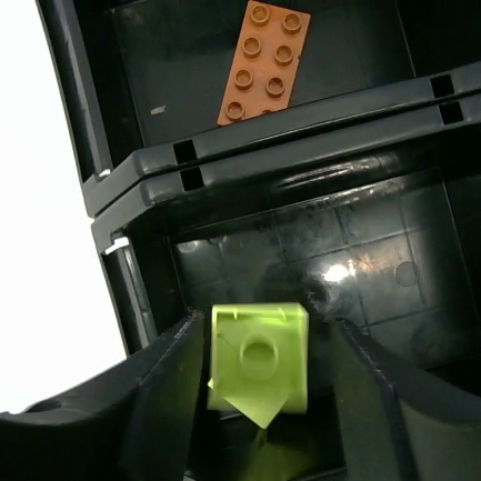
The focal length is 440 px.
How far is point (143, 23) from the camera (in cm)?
22.2
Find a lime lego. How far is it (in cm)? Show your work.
Location: (258, 361)
Opposite edges: (257, 424), (259, 304)
Span in pixels = √((259 − 257)² + (424 − 304)²) = 120 px
Physical span ≈ 5.2 cm
Depth = focal length × physical span / span in pixels = 440 × 5.2 / 120 = 19.1 cm
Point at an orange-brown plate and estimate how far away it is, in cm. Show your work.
Location: (263, 61)
Opposite edges: (232, 61), (295, 77)
Span in pixels = √((295 − 232)² + (77 − 61)²) = 65 px
Physical span ≈ 3.2 cm
Depth = focal length × physical span / span in pixels = 440 × 3.2 / 65 = 21.7 cm
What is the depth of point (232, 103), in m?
0.210
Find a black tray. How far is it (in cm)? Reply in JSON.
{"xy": [302, 139], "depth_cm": 14.5}
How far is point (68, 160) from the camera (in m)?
0.224
